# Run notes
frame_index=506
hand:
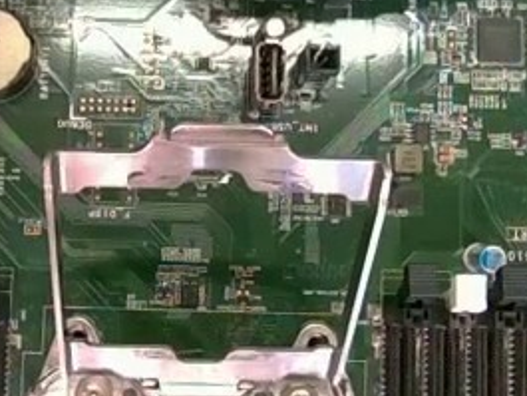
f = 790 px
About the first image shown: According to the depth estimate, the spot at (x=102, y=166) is 0.14 metres from the camera.
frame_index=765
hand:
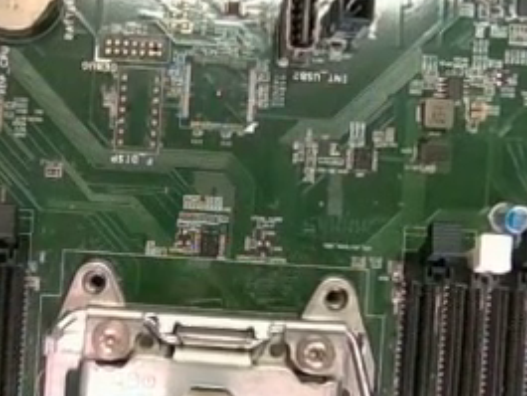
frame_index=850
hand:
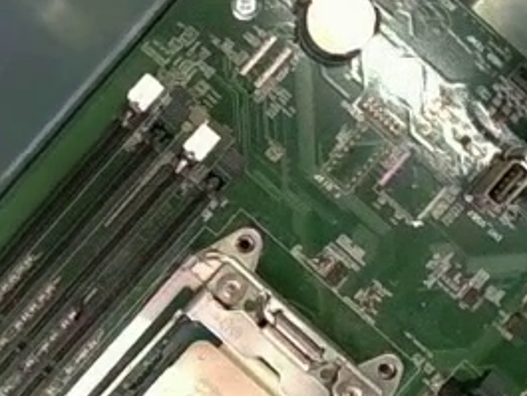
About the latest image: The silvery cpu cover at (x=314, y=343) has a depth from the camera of 0.23 metres.
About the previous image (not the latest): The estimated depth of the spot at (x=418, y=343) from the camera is 0.19 metres.
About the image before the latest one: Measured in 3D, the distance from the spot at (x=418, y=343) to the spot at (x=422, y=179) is 0.04 metres.
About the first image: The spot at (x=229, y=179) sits 0.19 metres from the camera.
